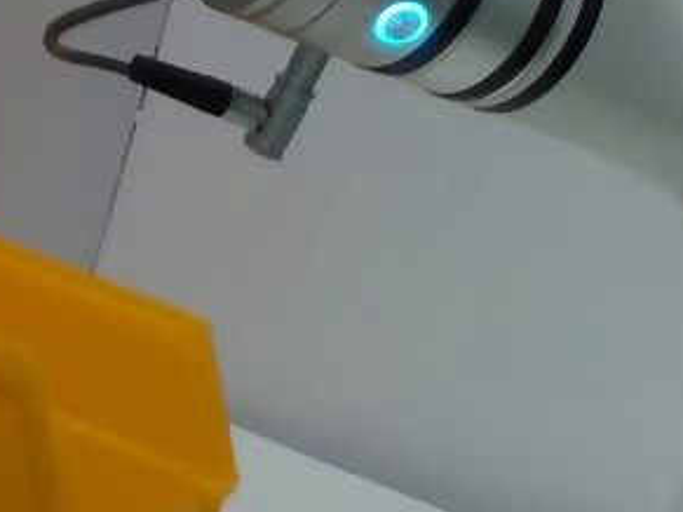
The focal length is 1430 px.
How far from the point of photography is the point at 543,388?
2.843 ft

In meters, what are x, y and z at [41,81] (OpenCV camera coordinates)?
(-0.164, -0.096, 0.792)

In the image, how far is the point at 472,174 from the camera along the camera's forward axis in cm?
87.0

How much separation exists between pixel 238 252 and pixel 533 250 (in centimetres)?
18.9

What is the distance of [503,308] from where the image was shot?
2.854 feet

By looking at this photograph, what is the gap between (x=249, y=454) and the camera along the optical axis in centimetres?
83.8

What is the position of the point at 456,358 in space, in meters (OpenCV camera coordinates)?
(0.071, 0.063, 0.879)

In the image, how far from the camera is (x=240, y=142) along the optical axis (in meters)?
0.91

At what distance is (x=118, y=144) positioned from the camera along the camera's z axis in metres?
0.91

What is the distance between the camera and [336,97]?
89.0cm

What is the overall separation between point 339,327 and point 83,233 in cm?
17.2

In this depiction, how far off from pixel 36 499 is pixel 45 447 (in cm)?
1.9

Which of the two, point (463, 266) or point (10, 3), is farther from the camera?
point (463, 266)

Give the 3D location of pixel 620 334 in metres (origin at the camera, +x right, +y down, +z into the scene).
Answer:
(0.167, 0.047, 0.853)

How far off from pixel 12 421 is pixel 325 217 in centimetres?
44.7

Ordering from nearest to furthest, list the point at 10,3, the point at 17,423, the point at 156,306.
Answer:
the point at 17,423 → the point at 156,306 → the point at 10,3

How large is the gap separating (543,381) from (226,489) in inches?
13.18

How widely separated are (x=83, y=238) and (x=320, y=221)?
151 millimetres

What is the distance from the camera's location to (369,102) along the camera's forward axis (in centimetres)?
88.5

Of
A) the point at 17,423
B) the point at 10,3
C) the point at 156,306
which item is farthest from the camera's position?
the point at 10,3

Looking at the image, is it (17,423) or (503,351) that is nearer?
(17,423)

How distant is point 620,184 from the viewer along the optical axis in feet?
2.78
